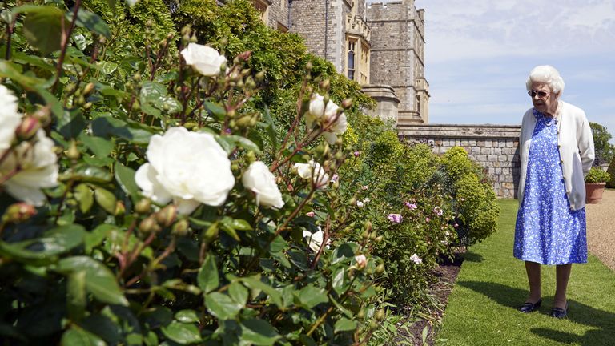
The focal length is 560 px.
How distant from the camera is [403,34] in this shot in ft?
102

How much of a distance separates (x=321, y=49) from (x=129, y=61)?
1933 centimetres

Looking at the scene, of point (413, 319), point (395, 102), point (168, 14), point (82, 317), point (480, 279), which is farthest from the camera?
point (395, 102)

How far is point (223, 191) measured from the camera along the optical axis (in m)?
0.92

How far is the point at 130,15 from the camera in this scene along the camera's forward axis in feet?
22.7

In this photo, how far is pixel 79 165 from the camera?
3.19ft

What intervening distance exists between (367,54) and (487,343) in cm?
2421

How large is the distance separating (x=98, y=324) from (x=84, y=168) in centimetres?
30

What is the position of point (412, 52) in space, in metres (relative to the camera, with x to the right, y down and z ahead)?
(5.88, -6.78, 31.30)

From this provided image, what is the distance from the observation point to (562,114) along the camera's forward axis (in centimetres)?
448

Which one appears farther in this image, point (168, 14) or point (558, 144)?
point (168, 14)

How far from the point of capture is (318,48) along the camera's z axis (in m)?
20.7

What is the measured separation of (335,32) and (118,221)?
66.5ft

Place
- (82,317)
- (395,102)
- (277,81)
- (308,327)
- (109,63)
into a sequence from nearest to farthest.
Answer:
1. (82,317)
2. (308,327)
3. (109,63)
4. (277,81)
5. (395,102)

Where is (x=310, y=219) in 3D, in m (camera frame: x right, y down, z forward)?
(0.01, 0.12, 1.45)

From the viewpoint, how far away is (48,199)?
3.31 ft

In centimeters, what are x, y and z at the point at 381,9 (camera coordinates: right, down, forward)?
(418, -924, 3141)

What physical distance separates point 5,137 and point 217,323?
73 centimetres

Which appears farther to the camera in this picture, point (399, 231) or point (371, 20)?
point (371, 20)

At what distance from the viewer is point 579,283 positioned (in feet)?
20.0

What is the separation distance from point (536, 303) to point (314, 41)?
17040 mm

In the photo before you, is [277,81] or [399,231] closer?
[399,231]

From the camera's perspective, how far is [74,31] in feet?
6.20
